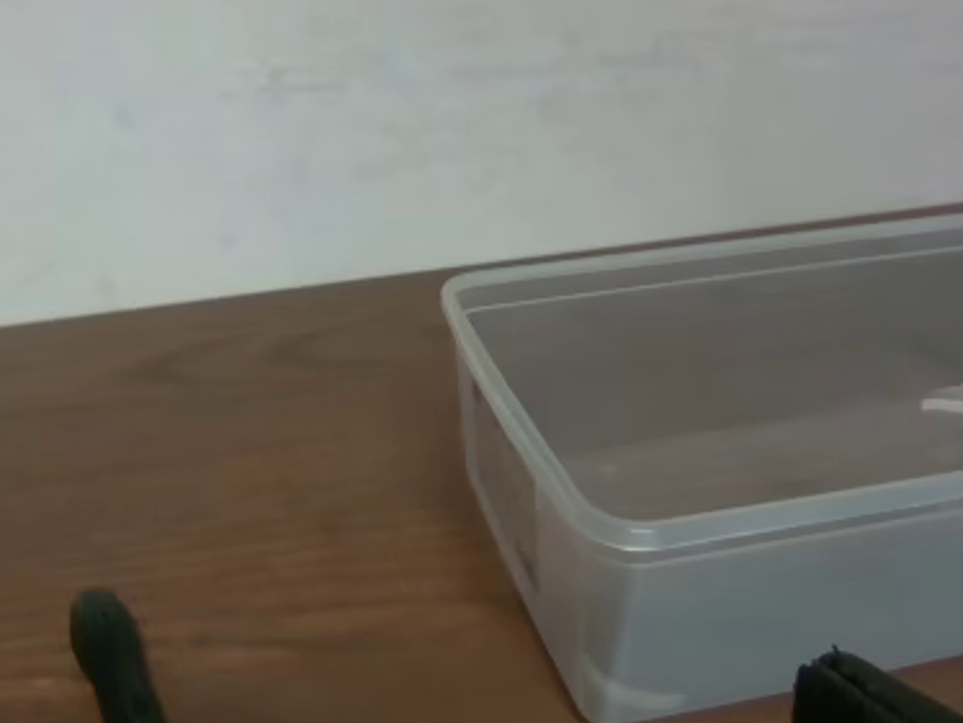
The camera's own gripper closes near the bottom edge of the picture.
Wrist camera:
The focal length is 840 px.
**Right or left: which way to slide the gripper toward the container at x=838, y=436? Reply in plain English.**
To line up with the container, the gripper must shift right.

**How much does the wrist need to advance for the fingertips to be even with the container? Report lengths in inches. Reply in plain English.**
To be level with the container, the gripper must still advance 11.7 inches.

